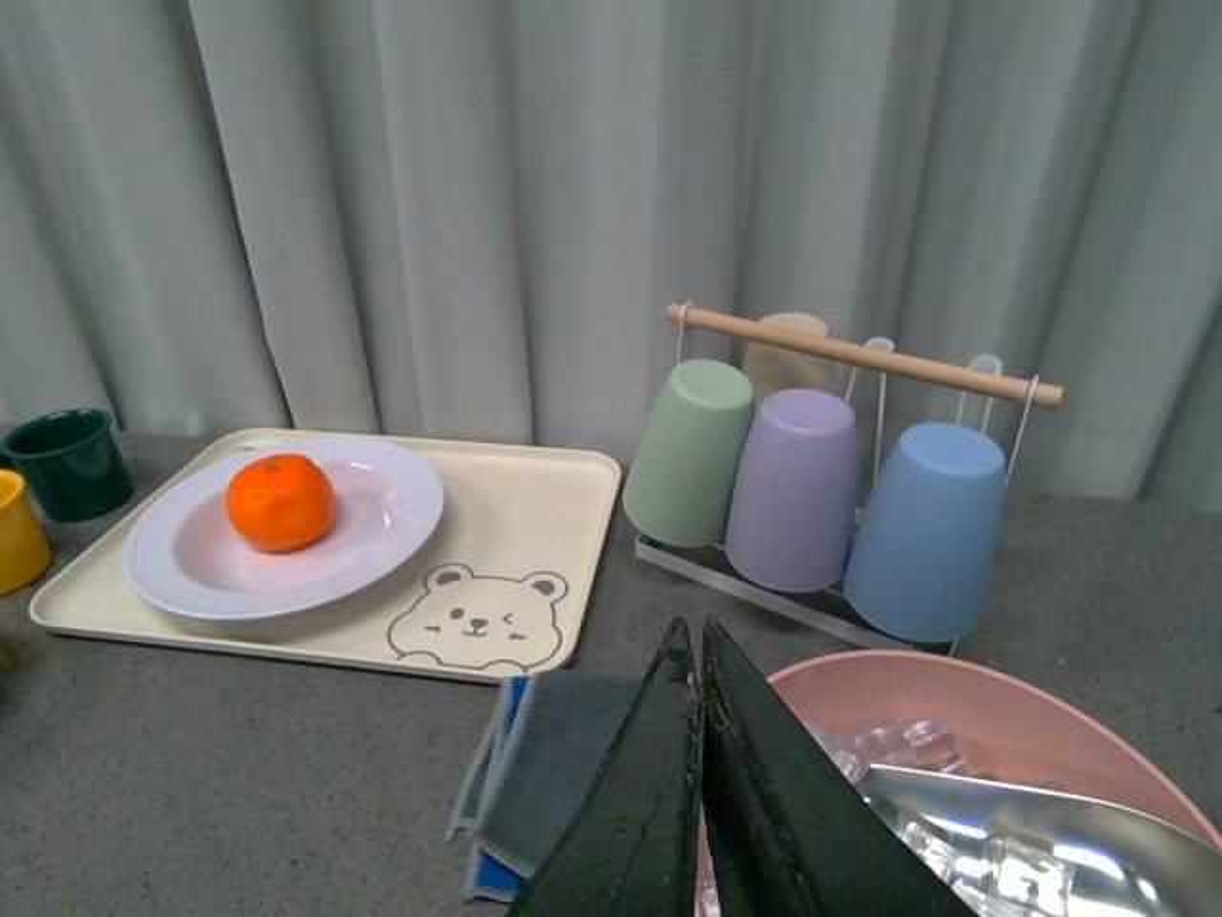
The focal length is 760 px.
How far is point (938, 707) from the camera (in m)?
0.35
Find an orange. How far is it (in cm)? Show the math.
Location: (281, 497)
Edges: (236, 526), (330, 479)
Apparent size = √((330 − 236)² + (526 − 479)²) = 105 px
Physical size ≈ 7.4 cm
Depth = focal length × physical size / apparent size = 760 × 7.4 / 105 = 53.6 cm
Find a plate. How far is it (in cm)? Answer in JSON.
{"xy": [188, 562], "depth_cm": 54.3}
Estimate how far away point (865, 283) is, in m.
0.59
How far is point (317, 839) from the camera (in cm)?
38.4
